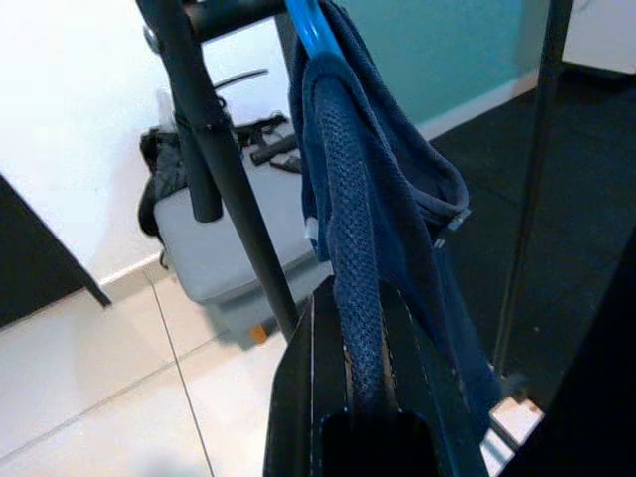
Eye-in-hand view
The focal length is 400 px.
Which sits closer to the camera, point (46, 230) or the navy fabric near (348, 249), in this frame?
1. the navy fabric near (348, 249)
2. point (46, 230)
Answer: 1.
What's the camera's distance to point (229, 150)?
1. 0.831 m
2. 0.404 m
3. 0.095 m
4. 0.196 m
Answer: 4.
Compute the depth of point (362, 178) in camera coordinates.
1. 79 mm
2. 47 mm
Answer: 1.
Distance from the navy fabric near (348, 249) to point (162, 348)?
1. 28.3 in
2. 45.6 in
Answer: 2.
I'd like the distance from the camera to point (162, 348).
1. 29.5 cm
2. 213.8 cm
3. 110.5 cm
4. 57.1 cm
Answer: 3.
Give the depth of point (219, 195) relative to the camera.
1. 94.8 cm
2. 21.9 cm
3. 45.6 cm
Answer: 2.
